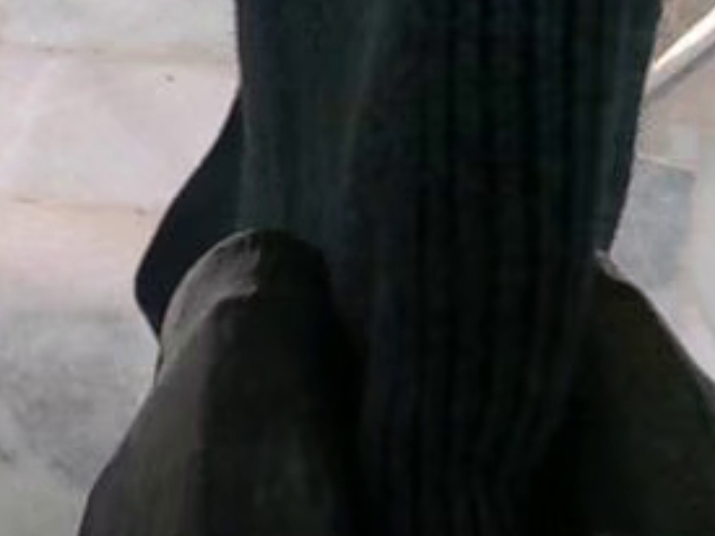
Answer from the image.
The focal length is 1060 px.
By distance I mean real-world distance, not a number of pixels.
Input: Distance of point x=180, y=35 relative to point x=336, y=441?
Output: 0.885 m
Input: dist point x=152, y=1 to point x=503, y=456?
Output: 0.910 m
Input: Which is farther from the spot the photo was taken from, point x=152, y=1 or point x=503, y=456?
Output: point x=152, y=1
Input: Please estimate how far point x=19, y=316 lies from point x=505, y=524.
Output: 0.782 m
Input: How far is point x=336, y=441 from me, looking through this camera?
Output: 0.061 m
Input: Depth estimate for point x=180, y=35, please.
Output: 0.906 m
